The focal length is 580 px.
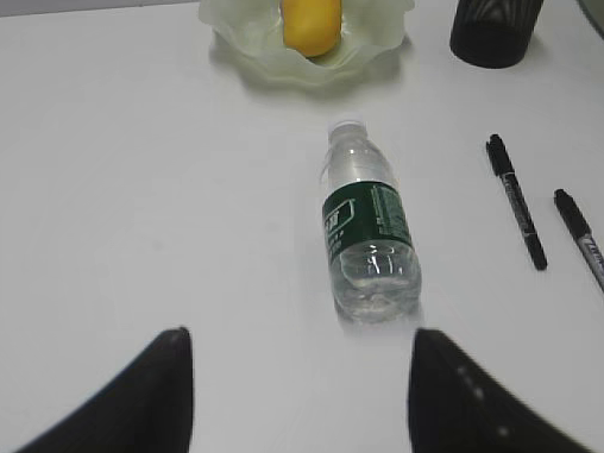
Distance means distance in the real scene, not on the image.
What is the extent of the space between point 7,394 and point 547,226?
405mm

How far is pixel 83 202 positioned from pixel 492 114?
37.6 cm

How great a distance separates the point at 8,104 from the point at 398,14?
0.385m

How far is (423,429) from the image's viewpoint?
4.28 inches

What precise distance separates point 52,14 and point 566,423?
63.9cm

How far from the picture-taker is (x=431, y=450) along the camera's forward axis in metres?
0.105

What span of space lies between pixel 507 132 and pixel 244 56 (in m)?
0.255

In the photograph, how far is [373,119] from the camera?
547 mm

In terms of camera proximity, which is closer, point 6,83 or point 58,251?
point 58,251

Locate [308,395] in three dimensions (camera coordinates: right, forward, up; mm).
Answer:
(4, 372, -106)

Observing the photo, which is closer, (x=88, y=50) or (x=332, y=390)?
(x=332, y=390)

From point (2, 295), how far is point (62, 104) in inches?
8.52

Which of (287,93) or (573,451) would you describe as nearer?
(573,451)

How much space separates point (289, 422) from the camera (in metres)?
0.361

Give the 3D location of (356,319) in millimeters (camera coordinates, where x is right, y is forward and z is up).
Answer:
(37, 408, -64)

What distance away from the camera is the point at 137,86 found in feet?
1.882

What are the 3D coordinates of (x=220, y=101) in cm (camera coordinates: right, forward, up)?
(-7.9, 55.9, 12.0)

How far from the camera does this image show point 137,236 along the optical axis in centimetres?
45.1

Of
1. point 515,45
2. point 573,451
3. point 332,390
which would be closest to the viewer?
point 573,451

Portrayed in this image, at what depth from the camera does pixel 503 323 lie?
409 millimetres

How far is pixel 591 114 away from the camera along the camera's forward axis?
1.831 ft

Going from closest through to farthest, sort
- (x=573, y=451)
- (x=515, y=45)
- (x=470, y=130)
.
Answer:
(x=573, y=451)
(x=470, y=130)
(x=515, y=45)

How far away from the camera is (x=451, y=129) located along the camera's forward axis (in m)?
0.541
